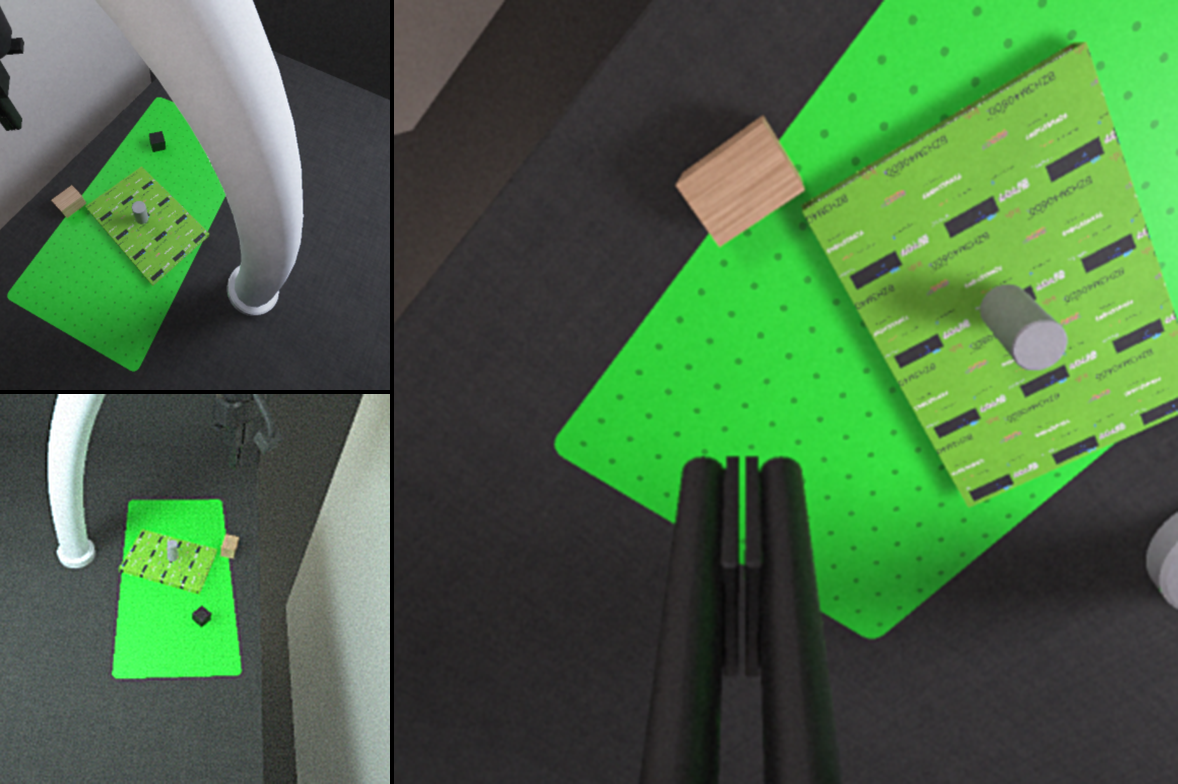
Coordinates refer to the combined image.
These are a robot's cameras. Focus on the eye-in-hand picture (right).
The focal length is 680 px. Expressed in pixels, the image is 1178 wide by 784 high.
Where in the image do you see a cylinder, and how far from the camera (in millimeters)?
(1023, 327), 311 millimeters

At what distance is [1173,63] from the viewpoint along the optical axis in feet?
1.062

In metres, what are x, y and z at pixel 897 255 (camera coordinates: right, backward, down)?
(0.056, -0.347, -0.069)

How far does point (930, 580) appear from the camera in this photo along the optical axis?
18.34 inches

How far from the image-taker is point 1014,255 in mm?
349

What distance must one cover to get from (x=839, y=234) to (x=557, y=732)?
44.9 cm

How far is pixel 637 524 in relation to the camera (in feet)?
1.435

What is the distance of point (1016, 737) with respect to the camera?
1.792 ft

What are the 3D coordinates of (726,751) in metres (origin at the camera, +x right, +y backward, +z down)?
(-0.048, -0.545, 0.293)

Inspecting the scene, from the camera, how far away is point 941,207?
337 mm

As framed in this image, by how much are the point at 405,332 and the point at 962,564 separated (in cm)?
37.4

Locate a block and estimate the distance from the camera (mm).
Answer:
[740, 182], 309 mm

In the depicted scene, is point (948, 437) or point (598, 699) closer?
point (948, 437)

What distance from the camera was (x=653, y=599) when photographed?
18.41 inches

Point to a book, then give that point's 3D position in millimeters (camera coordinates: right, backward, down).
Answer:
(1035, 230), at (124, -344, -80)

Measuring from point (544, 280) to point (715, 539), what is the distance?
30.3cm

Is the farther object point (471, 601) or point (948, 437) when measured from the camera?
point (471, 601)

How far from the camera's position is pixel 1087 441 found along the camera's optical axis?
1.318 feet

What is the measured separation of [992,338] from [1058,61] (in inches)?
5.24
